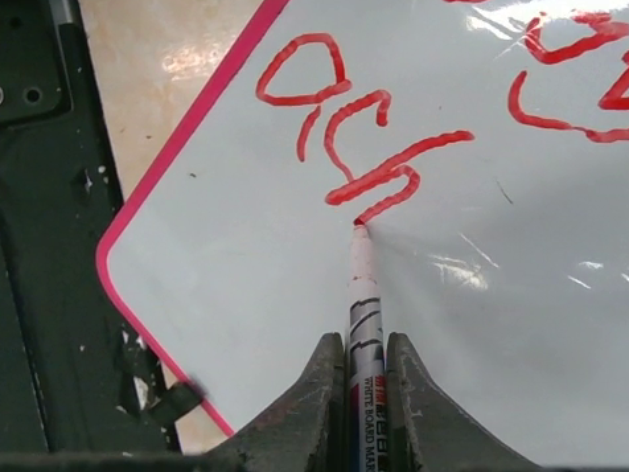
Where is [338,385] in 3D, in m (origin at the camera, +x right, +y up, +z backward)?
(0.005, -0.027, -0.104)

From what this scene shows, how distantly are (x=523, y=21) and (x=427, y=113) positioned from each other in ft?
0.116

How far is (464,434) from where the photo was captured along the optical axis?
0.080 m

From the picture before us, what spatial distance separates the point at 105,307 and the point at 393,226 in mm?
205

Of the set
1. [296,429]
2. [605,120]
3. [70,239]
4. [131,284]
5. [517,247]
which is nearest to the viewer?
[296,429]

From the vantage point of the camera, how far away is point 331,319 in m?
0.215

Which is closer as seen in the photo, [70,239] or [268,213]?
[268,213]

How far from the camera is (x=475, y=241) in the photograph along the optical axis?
0.553 ft

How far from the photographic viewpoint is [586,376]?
0.165 m

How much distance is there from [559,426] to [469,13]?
0.131 metres

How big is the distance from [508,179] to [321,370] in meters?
0.081

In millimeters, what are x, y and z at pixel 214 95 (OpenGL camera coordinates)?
(-33, 47, -201)

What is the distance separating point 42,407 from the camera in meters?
0.325

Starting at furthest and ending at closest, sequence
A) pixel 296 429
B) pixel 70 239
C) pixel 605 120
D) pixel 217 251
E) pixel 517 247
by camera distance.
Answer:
pixel 70 239, pixel 217 251, pixel 517 247, pixel 605 120, pixel 296 429

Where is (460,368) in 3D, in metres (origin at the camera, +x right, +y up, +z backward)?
(0.050, -0.046, -0.190)

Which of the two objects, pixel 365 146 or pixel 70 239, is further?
pixel 70 239

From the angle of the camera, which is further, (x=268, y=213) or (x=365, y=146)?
(x=268, y=213)

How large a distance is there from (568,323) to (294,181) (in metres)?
0.100

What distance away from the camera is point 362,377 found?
0.370 ft

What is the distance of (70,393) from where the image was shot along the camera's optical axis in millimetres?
325

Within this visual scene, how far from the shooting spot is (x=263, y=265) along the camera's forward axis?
221 millimetres

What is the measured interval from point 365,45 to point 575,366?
115 mm

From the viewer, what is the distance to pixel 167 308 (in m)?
0.267
